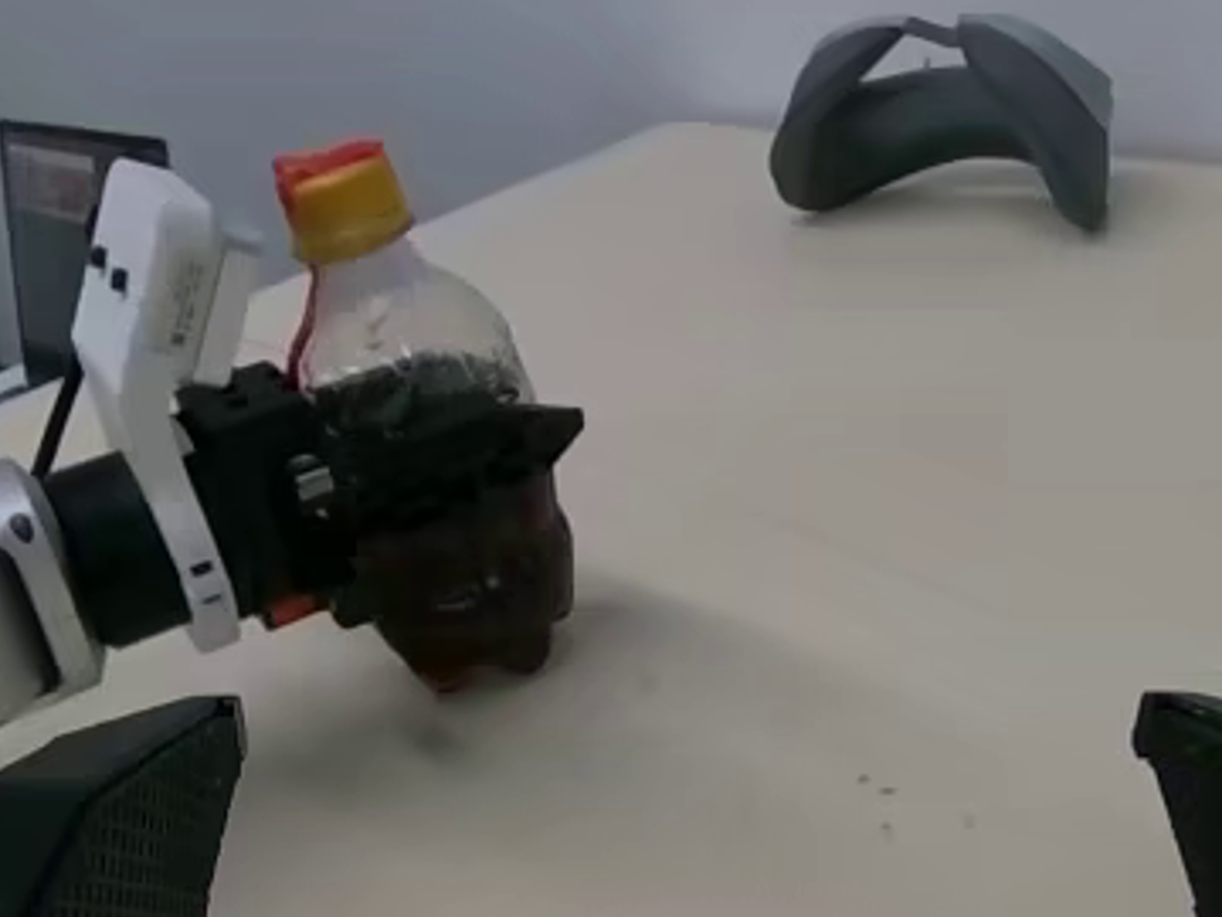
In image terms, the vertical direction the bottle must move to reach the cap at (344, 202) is up.
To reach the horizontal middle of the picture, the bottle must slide right.
